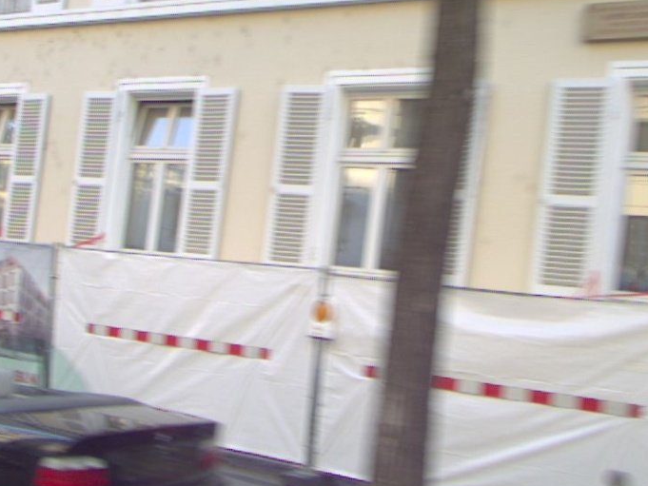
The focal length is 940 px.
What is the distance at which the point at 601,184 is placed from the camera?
8561 millimetres

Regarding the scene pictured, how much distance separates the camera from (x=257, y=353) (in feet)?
29.6

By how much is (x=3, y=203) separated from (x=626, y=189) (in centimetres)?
815

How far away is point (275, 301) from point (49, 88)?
200 inches

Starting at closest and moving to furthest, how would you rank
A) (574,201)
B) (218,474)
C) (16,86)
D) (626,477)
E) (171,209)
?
(626,477) → (218,474) → (574,201) → (171,209) → (16,86)

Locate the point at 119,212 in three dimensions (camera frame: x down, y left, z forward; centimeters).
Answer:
(-35, 252, 1148)

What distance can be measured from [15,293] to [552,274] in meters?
6.07

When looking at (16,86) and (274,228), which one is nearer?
(274,228)

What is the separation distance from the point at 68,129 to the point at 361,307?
5.31 m

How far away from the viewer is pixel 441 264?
4.54 metres

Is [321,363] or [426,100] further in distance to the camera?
[321,363]

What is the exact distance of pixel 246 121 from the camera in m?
10.6

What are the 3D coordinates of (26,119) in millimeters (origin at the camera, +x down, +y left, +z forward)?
(-1530, 3879, 12241)

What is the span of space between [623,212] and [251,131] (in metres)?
4.07

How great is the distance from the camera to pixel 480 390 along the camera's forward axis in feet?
25.8

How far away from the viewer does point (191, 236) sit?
10689 millimetres

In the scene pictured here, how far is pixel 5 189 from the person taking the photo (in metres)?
12.7

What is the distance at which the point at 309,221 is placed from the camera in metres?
9.97

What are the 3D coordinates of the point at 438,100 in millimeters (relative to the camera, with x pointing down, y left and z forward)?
(-643, -537, 4564)

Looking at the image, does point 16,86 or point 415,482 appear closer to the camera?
point 415,482

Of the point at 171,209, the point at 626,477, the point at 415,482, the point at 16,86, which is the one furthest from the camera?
the point at 16,86

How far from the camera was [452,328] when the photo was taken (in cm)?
453

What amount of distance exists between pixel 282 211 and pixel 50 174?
3575 mm
